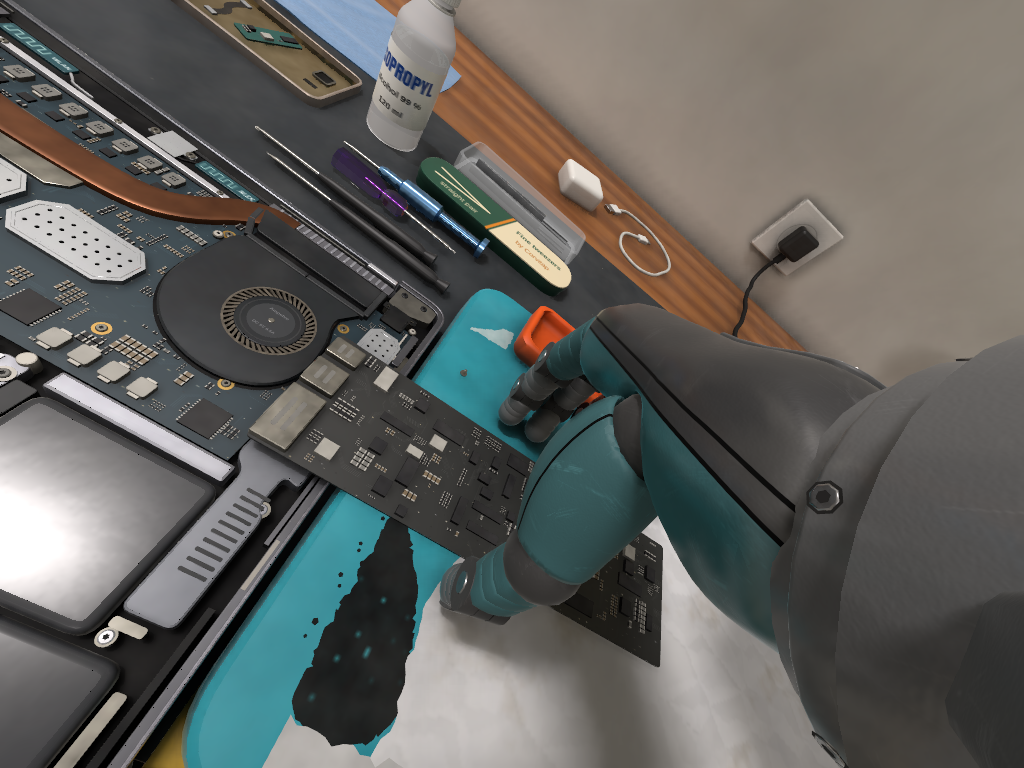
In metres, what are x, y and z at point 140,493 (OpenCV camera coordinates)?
(-0.119, 0.035, 0.129)

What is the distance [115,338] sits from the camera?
5.84 inches

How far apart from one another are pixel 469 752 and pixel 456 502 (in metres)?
0.09

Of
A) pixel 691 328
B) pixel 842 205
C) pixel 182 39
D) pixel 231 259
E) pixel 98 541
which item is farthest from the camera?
pixel 842 205

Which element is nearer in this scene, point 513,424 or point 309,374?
point 309,374

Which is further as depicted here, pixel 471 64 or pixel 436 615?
pixel 471 64

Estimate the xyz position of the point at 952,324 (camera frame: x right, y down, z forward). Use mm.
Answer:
(680, -92, 623)

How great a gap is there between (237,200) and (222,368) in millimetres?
98

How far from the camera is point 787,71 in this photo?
48.9 cm

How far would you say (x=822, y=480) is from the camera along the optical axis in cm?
4.8

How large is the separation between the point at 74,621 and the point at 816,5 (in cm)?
74.6

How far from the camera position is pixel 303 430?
157 mm

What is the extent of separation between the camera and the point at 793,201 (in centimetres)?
57.6

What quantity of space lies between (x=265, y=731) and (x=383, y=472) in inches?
3.28

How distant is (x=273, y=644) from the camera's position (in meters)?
0.12

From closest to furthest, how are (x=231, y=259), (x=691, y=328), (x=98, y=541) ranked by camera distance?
(x=691, y=328)
(x=98, y=541)
(x=231, y=259)

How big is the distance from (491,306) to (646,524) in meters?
0.19

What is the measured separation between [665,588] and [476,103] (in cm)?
51.1

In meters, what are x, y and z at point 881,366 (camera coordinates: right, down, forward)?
(0.641, -0.030, 0.699)

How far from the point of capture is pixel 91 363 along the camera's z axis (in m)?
0.14

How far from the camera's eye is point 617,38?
0.51m

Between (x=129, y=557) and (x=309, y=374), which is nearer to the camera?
(x=129, y=557)

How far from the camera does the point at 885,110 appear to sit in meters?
0.49
